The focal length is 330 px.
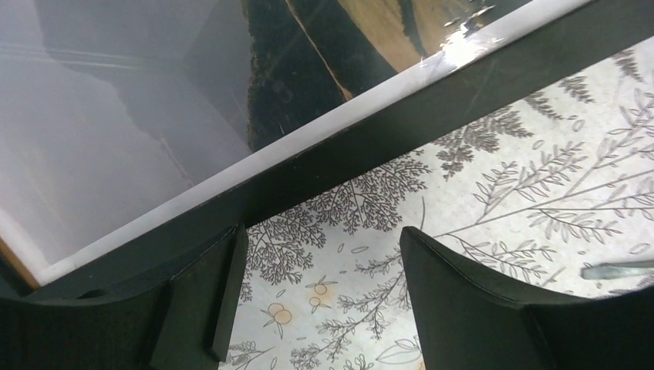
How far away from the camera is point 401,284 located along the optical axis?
0.174 metres

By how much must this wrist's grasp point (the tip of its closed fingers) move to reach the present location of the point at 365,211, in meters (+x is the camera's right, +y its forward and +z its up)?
(0.020, 0.015, 0.007)

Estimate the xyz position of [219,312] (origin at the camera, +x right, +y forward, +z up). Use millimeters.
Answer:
(-37, 111, -42)

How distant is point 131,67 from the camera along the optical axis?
0.156 metres

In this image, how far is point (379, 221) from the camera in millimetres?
165

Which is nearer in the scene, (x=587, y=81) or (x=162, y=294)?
(x=162, y=294)

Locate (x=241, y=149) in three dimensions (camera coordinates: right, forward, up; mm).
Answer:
(-43, 162, 19)

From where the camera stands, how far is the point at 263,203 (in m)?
0.163

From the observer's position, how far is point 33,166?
0.180m

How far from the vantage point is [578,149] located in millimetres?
143

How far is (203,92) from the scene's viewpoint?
0.509 ft

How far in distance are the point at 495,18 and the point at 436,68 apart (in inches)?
1.09

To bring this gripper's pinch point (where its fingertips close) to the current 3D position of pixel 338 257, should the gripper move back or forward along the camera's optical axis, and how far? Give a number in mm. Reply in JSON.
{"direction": "forward", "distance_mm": 25}

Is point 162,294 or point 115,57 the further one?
point 115,57

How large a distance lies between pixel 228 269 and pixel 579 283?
0.546ft

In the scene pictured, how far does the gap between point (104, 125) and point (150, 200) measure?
0.044 m

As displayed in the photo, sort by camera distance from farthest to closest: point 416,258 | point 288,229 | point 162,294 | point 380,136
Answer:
point 288,229
point 380,136
point 416,258
point 162,294

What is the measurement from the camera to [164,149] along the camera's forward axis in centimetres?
16.7

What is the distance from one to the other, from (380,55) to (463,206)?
0.079m

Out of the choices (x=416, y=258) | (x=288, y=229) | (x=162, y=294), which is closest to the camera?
(x=162, y=294)

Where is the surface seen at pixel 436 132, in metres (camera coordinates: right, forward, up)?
(0.046, 0.142, 0.024)

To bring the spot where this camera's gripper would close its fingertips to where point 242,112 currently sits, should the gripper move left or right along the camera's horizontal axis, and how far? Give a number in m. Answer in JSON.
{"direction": "left", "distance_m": 0.038}

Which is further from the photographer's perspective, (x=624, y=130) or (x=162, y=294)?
(x=624, y=130)

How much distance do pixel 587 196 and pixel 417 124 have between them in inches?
3.36

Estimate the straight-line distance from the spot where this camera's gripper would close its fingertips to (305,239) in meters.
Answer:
0.027

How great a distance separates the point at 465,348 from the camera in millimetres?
80

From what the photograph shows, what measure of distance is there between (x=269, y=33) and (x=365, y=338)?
0.166 m
